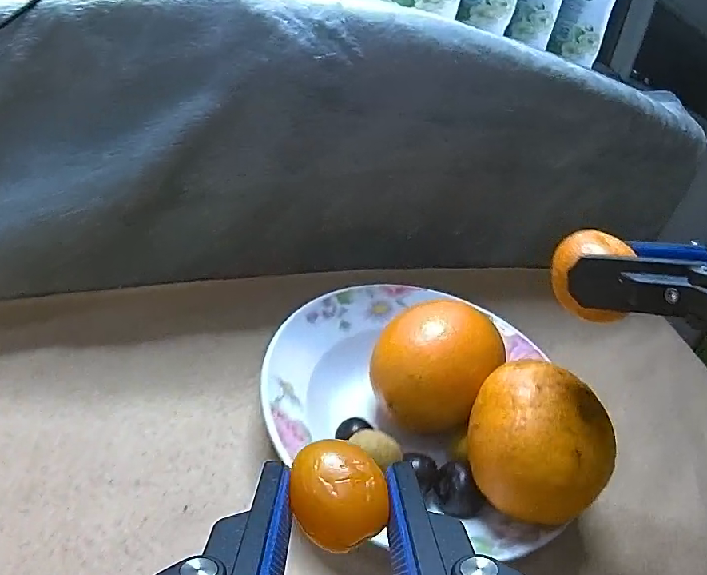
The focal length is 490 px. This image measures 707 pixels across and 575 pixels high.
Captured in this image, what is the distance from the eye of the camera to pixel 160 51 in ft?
0.673

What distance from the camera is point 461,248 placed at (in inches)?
14.19

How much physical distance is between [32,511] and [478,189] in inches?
12.84

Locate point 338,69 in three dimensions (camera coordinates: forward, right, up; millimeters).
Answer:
(239, -7, 115)

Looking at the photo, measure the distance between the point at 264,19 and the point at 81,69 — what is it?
0.298 feet

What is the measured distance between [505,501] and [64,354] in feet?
0.775

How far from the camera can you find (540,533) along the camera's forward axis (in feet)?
0.605

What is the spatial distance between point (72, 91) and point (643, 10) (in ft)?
4.848

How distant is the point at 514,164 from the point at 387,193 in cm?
10.0

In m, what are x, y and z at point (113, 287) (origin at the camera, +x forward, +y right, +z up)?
(0.260, -0.138, 0.003)

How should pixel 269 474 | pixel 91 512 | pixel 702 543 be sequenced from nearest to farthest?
pixel 269 474 < pixel 91 512 < pixel 702 543

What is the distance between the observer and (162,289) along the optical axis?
273 millimetres

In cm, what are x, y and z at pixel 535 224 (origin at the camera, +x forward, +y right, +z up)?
(37.3, 14.5, 5.3)

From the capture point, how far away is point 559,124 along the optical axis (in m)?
0.318

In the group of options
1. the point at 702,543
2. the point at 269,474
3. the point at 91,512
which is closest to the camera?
the point at 269,474

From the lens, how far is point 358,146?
10.72 inches

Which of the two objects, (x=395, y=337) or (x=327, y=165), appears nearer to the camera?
(x=395, y=337)

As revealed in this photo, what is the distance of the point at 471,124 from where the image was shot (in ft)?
0.969

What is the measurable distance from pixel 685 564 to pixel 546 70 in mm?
321

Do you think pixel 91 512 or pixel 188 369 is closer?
pixel 91 512

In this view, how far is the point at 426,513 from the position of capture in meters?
0.092

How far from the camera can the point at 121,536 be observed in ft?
0.561

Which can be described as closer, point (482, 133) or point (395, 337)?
point (395, 337)
